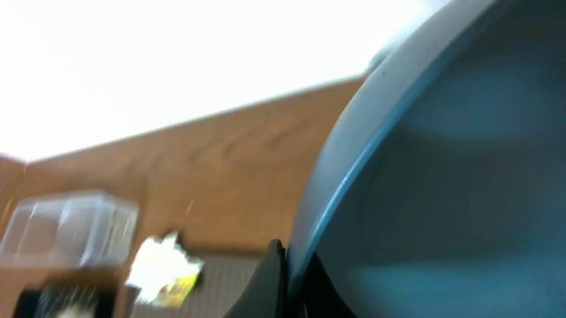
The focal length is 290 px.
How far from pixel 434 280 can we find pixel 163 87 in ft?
1.83

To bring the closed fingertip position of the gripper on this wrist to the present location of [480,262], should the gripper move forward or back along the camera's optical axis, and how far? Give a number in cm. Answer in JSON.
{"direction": "forward", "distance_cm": 4.2}

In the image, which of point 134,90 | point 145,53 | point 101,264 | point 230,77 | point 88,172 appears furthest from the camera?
point 88,172

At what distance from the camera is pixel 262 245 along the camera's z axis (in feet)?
1.57

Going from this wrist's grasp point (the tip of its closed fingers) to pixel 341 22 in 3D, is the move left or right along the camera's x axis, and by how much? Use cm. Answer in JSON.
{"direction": "right", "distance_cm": 8.8}

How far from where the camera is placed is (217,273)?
1.623 feet

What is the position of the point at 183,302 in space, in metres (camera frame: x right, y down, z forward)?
(-0.171, 0.255, 0.502)

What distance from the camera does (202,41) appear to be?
44.9 centimetres

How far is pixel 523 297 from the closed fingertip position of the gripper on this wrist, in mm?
130

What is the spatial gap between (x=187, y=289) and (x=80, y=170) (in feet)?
1.77

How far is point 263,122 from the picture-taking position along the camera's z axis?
0.58 metres

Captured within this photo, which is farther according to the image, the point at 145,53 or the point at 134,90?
the point at 134,90

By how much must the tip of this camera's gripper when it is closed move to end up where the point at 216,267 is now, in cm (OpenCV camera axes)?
(-11.2, 15.7, 40.5)

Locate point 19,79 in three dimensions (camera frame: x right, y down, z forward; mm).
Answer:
(-506, -153, 550)

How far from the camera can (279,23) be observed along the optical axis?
41.5 centimetres

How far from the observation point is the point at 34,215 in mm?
674

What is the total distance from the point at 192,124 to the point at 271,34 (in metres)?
0.32

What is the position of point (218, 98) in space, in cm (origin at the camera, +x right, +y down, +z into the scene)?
(-12.7, -12.3, 59.3)

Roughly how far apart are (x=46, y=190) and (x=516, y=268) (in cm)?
107.6

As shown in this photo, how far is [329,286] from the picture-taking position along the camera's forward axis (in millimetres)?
62

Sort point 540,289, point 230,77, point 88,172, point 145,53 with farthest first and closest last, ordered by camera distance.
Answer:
point 88,172 > point 230,77 > point 145,53 > point 540,289

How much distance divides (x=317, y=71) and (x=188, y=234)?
1.280ft

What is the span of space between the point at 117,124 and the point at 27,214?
0.952 feet

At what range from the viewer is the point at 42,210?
670mm

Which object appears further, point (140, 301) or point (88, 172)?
point (88, 172)

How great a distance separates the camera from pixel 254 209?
0.51 metres
